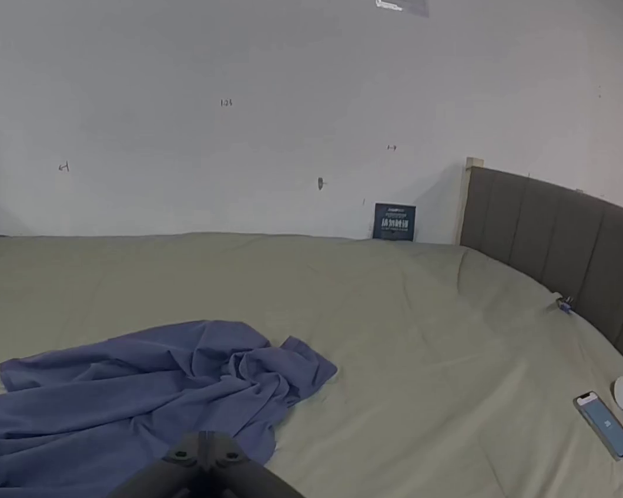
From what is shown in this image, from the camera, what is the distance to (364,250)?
1.04 meters

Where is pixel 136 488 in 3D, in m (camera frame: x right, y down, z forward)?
(-0.039, 0.058, 0.058)

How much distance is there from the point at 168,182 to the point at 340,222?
0.65m

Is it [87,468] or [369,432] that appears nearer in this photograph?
[87,468]

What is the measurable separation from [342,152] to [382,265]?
497 millimetres

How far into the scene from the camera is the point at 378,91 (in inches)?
45.80

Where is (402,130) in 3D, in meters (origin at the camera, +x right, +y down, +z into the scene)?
(0.362, -0.443, 1.219)

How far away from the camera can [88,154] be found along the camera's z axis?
101.1 centimetres

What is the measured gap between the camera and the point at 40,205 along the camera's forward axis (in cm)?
101.2

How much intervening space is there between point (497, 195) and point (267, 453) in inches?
43.00

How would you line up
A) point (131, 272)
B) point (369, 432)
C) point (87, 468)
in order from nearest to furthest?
point (87, 468) → point (369, 432) → point (131, 272)

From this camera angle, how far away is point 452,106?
1.23 metres

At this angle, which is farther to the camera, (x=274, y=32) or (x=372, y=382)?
(x=274, y=32)

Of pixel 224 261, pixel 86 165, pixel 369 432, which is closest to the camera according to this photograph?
pixel 369 432

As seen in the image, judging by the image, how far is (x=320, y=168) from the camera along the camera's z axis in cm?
120.4

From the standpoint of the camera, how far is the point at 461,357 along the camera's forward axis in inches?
20.37

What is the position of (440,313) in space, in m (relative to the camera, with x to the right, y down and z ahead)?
(0.269, 0.121, 0.657)

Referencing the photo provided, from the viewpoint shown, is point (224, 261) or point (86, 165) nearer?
point (224, 261)

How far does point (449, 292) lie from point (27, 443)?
825 millimetres

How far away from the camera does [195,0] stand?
3.090 ft

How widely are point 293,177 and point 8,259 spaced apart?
994 millimetres

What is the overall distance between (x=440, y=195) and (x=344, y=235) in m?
0.44

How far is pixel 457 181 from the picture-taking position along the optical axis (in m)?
1.32
